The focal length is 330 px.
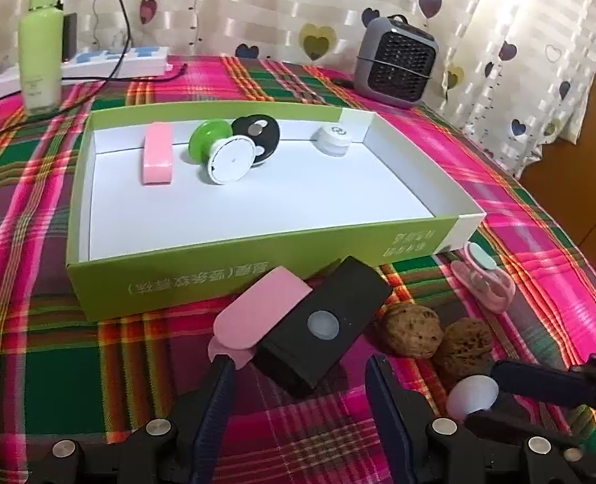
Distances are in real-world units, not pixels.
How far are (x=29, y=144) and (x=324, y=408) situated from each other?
290 mm

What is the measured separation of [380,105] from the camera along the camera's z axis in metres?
0.451

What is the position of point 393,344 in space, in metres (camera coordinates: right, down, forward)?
(0.043, 0.045, 0.140)

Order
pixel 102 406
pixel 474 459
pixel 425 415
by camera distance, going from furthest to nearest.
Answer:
pixel 102 406, pixel 425 415, pixel 474 459

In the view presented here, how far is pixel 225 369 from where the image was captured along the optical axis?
10.1 cm

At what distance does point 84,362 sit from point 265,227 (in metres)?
0.120

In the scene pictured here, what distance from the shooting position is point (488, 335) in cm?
13.8

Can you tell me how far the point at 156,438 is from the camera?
0.065 metres

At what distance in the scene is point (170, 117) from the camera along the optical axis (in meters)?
0.215

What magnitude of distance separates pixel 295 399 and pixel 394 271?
99 mm

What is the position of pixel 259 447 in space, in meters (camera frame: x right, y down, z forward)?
(-0.014, 0.073, 0.102)

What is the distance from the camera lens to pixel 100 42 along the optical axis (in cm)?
41.7

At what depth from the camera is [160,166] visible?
0.592ft

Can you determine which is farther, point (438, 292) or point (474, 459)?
point (438, 292)

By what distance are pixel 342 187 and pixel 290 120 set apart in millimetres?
74

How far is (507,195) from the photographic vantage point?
346mm

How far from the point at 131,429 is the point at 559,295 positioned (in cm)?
31.9

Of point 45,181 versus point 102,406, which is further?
point 45,181

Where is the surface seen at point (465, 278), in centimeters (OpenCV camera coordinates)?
(10.8, 2.1, 19.4)

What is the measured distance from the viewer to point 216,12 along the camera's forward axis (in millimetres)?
437

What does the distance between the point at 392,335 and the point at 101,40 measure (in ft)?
1.990

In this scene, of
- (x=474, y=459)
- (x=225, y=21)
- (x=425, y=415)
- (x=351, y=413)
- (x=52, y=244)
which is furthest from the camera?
(x=225, y=21)
